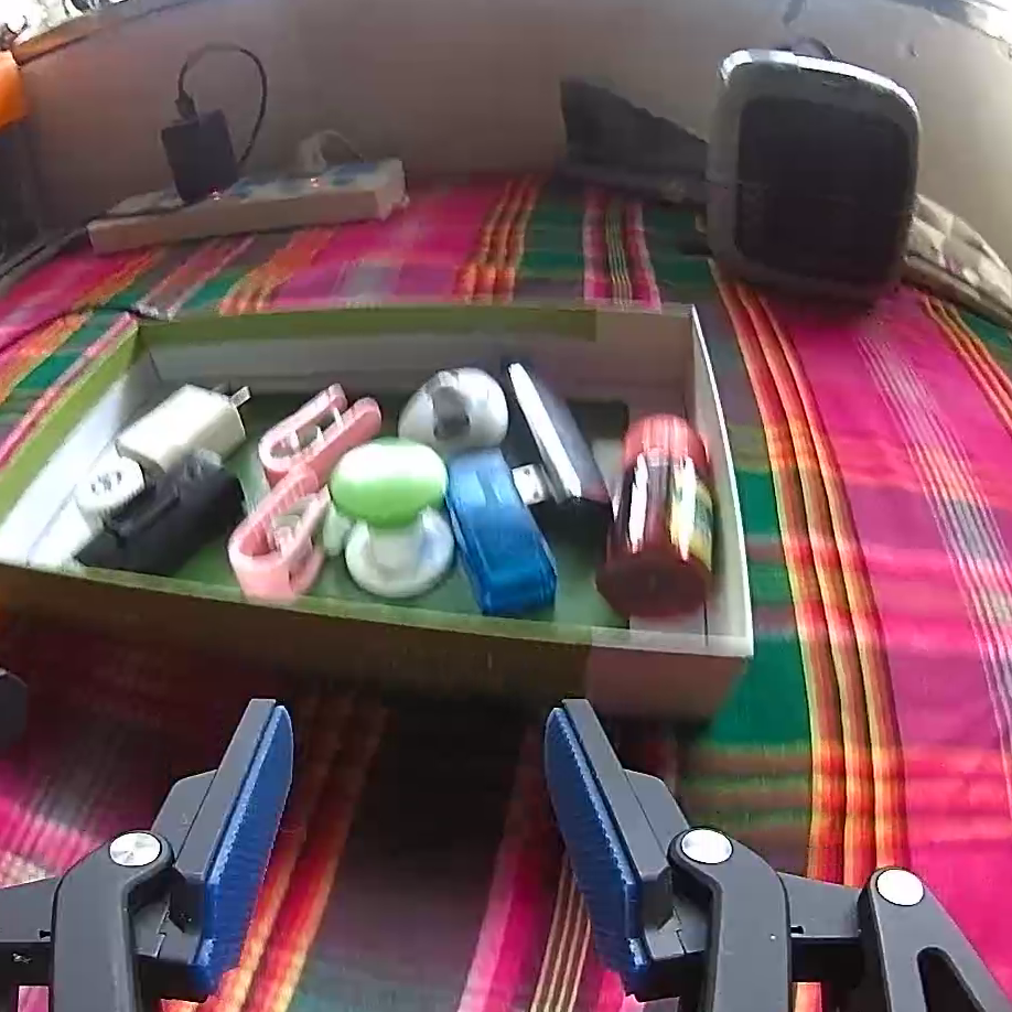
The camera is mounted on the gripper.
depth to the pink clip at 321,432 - 9 inches
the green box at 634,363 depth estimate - 10 inches
